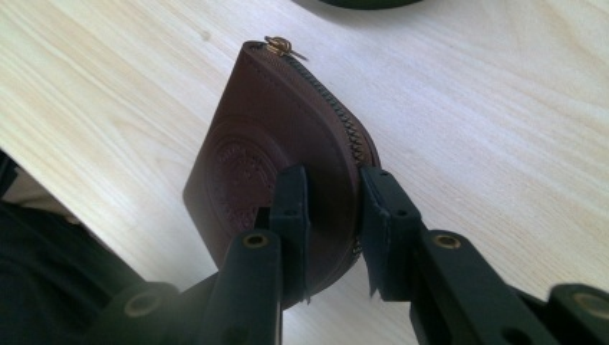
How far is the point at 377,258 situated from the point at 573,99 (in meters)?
0.14

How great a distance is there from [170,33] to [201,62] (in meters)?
0.03

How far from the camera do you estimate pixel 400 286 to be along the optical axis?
7.9 centimetres

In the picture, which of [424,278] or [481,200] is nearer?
[424,278]

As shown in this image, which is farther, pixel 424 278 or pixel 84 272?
pixel 84 272

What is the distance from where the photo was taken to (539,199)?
153mm

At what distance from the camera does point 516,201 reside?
0.16m

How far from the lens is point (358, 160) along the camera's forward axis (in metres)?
0.11

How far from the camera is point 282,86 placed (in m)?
0.12

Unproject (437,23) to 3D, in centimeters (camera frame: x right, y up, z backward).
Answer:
(6.9, 7.6, -15.8)

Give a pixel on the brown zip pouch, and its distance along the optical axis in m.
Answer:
[276, 154], 0.128 m

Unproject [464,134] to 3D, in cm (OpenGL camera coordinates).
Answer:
(8.3, 2.0, -15.9)

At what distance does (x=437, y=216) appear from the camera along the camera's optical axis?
0.538 ft

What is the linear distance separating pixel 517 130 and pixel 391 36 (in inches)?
3.11

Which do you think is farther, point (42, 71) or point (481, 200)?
point (42, 71)

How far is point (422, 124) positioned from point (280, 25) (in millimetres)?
96

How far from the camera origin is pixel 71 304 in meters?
0.24

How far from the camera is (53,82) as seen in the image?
0.692ft
